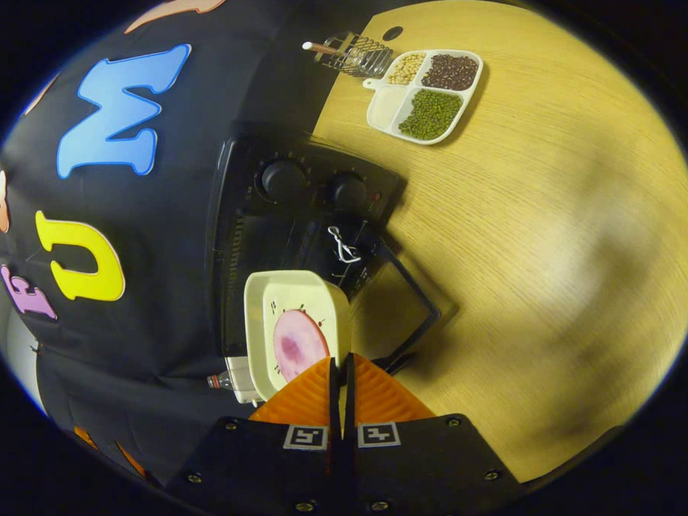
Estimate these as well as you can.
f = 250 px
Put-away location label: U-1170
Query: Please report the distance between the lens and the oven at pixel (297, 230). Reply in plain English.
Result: Roughly 0.244 m.
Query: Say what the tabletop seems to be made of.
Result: It seems to be made of light wood or a wood-effect laminate.
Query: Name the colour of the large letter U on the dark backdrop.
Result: Yellow
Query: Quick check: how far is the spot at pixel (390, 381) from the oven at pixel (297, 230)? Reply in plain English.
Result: It comes to 0.186 m.
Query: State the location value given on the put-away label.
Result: U-1170
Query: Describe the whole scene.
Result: A gripper holds a pale rectangular container with a round pink picture on it, close to a black appliance with knobs on a light wooden surface. A white divided tray of beans or grains sits farther along the surface, near a wire rack. Large colourful letters are fixed to a dark backdrop on the left.
